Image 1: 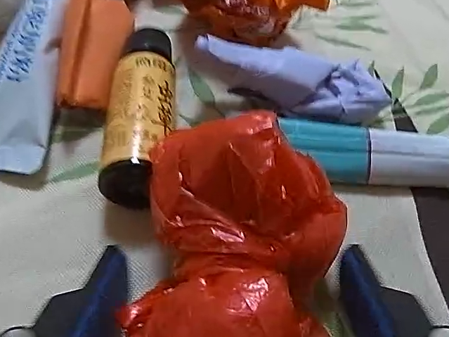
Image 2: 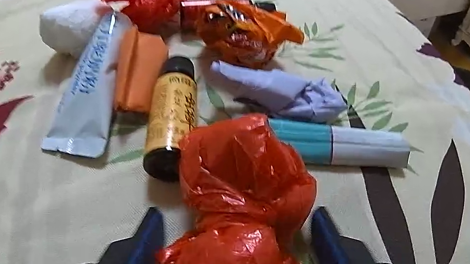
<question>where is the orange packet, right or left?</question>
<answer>Left</answer>
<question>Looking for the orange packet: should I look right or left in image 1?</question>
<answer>Left</answer>
